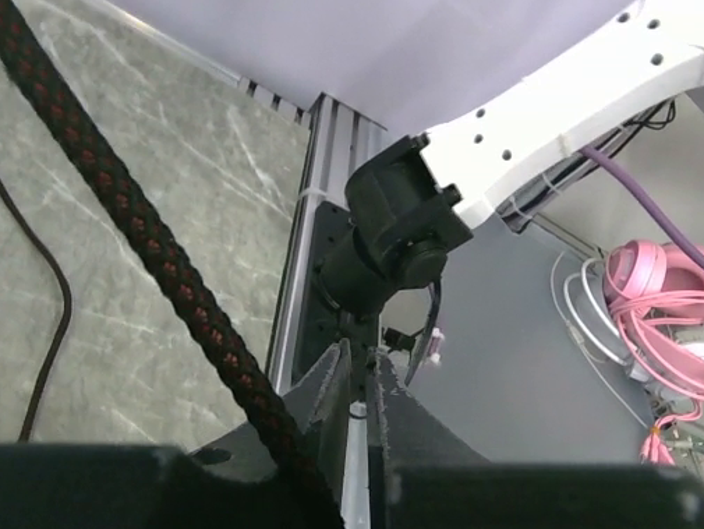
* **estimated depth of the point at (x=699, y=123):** 76 centimetres
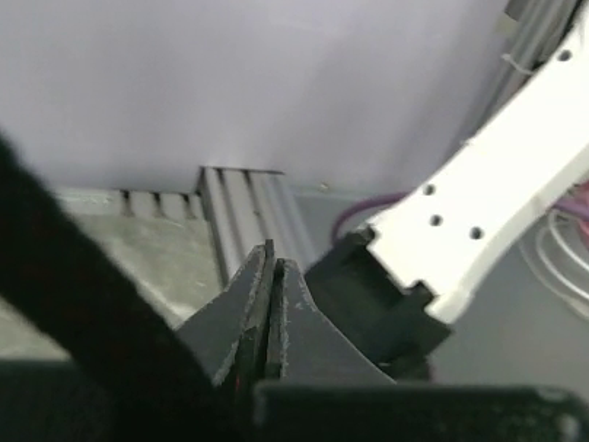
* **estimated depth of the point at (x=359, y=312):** 31 centimetres
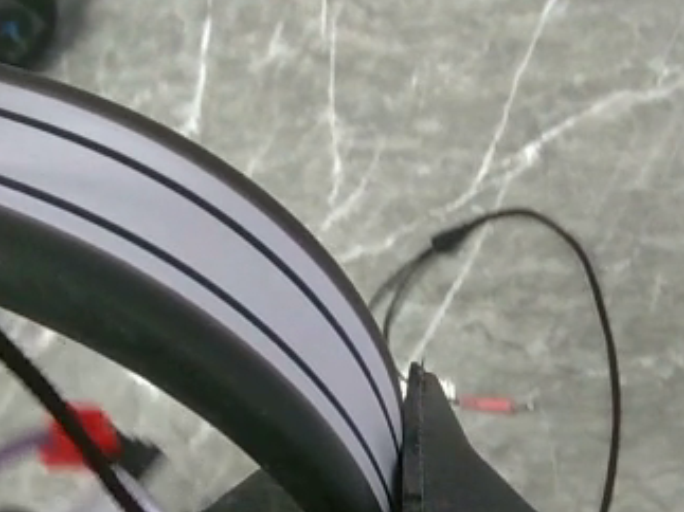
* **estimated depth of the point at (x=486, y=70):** 61 centimetres
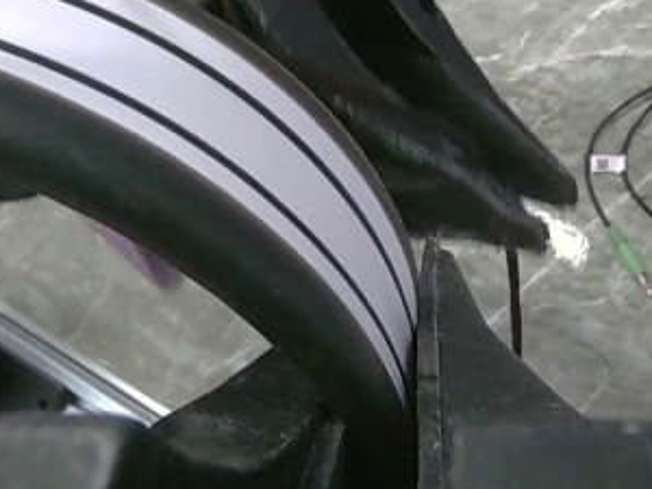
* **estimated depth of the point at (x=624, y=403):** 50 centimetres
